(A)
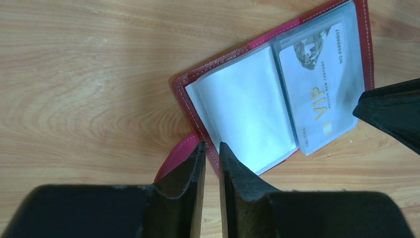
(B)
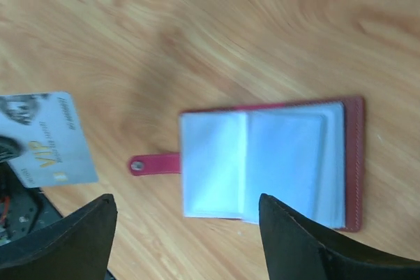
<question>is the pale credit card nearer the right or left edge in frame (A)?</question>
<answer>right</answer>
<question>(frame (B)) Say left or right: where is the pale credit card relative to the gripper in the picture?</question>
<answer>left</answer>
